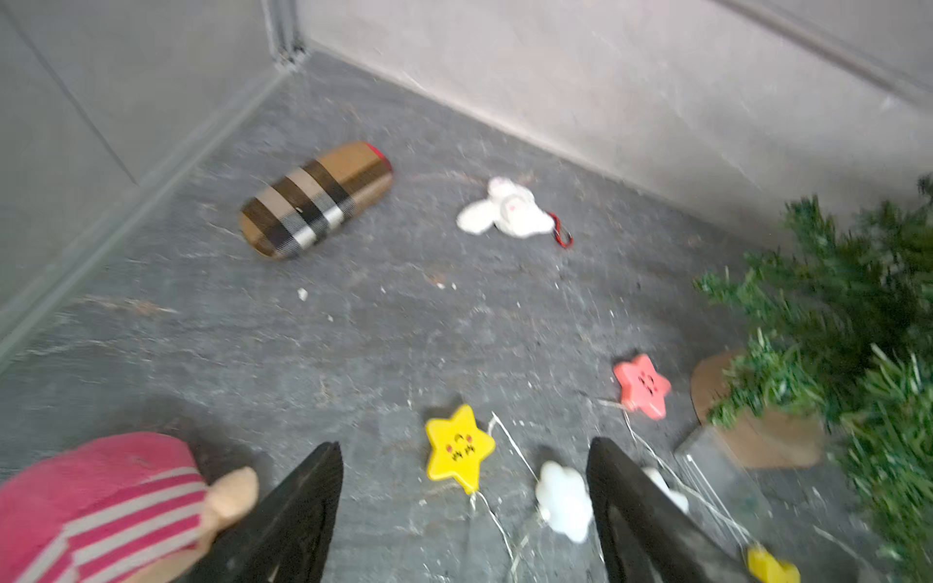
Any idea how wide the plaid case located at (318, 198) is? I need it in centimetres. 6.6 cm
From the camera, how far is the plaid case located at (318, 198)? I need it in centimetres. 30.7 cm
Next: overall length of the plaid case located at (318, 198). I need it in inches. 6.2 in
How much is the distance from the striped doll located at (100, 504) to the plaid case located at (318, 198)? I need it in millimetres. 231 mm
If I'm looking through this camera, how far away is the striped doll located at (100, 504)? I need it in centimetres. 15.7 cm
